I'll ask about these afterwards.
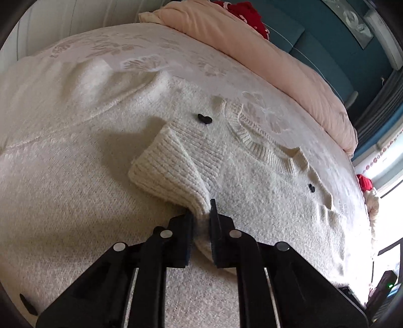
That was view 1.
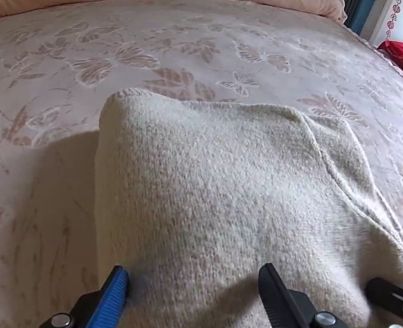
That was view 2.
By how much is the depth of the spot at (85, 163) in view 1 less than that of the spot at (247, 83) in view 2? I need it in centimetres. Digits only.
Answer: 30.6
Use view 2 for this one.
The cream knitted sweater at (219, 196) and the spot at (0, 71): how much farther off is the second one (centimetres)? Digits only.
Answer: 20.2
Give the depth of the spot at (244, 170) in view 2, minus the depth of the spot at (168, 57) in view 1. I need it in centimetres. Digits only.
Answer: -8.5
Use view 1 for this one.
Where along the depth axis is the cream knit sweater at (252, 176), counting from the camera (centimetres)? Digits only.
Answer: 17.0
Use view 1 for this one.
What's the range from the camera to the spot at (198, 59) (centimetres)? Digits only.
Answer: 31.3
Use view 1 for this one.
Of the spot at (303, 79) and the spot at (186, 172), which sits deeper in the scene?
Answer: spot at (303, 79)
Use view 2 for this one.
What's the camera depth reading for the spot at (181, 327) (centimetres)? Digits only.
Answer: 10.1
